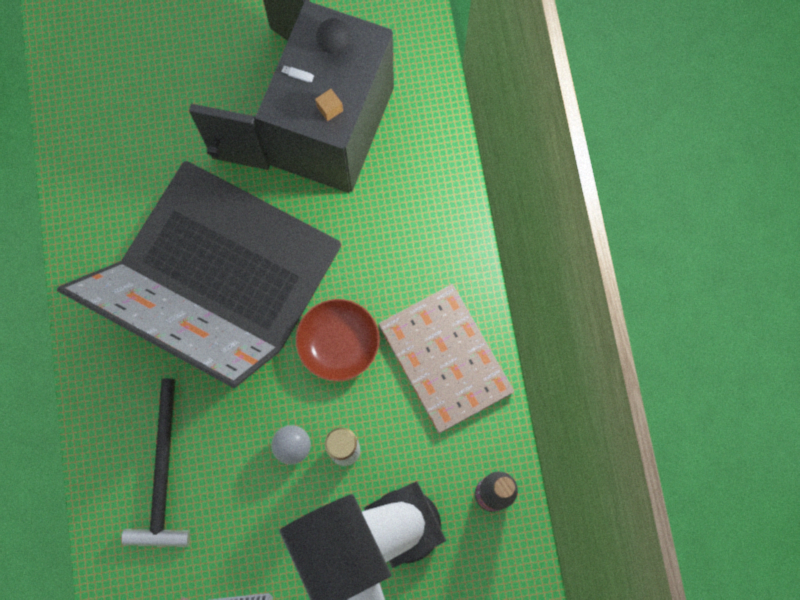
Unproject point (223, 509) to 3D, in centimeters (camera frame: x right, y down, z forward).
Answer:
(-30.4, 36.1, 179.4)

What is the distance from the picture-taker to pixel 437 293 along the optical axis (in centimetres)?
186.0

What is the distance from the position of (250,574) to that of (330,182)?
0.705m

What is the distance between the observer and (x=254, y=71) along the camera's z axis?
1.980 metres

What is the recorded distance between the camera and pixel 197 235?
1.893 meters

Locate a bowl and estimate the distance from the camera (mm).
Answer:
(337,339), 1858 mm

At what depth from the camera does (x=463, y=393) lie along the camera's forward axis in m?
1.819

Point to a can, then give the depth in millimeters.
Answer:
(342, 446), 1685 millimeters

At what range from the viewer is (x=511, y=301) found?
2.664 meters

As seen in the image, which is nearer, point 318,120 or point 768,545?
point 318,120

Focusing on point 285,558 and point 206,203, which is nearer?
point 285,558

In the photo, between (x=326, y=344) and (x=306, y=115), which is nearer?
(x=306, y=115)

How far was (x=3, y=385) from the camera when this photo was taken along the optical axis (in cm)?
265.4

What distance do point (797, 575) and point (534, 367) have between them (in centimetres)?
83.5

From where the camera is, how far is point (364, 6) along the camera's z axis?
2011 mm

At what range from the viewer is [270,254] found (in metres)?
1.886

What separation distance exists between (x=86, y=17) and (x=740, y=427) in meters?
1.808

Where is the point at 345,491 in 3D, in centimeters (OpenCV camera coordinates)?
(-9.4, 33.1, 180.1)

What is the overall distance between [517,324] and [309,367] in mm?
927
